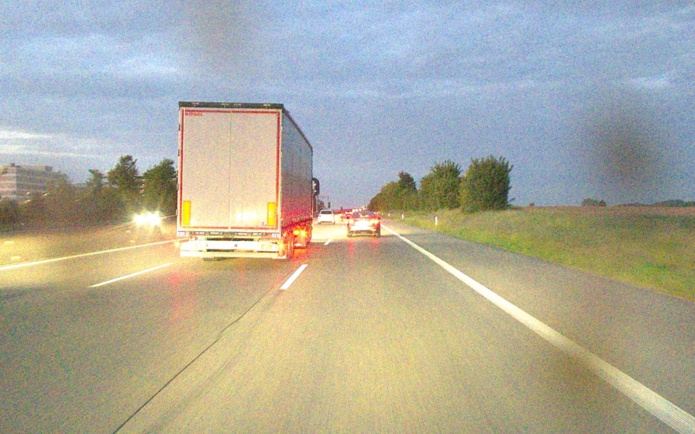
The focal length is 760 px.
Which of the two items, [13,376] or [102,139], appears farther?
[102,139]

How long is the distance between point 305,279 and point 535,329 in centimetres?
768

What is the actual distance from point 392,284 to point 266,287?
8.62ft

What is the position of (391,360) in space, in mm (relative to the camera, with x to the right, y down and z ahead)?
(455, 1404, 7825)

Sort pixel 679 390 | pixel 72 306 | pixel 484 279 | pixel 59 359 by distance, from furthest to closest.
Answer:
pixel 484 279, pixel 72 306, pixel 59 359, pixel 679 390

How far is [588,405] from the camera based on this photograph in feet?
19.7

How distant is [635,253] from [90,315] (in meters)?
13.5

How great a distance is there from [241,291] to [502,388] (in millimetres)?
8314

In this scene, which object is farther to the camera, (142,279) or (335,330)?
(142,279)

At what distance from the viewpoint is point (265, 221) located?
17503 mm

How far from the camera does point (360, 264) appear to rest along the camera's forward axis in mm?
21235

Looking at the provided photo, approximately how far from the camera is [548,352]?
8.18 m

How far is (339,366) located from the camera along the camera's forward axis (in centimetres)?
743

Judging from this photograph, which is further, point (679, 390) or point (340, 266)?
point (340, 266)

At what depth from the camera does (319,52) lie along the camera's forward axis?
17336 millimetres

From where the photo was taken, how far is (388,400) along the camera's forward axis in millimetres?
6169

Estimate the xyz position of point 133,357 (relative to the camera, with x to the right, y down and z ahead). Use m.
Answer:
(-2.18, 1.37, 7.86)

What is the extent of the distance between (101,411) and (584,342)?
5.45m

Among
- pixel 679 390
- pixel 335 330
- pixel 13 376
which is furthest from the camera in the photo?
pixel 335 330

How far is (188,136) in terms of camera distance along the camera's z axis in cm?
1748

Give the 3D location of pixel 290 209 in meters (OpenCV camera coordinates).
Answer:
(-1.58, -0.21, 21.27)

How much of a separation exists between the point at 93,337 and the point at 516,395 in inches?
211

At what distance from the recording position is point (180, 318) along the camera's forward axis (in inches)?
421
